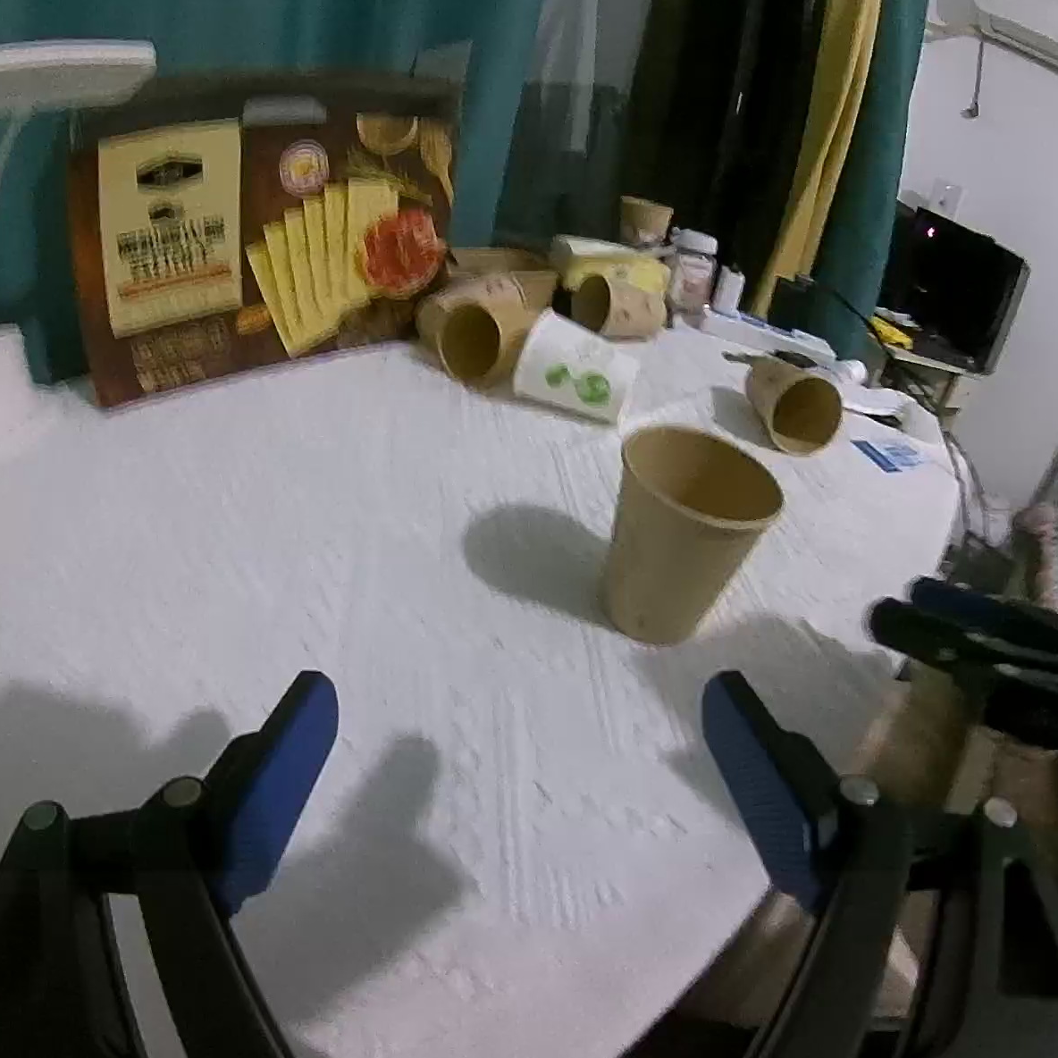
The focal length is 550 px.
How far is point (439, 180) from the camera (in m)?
0.410
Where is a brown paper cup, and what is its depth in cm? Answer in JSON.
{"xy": [680, 515], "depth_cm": 19.4}
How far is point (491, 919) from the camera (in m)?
0.146
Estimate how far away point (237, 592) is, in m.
0.235
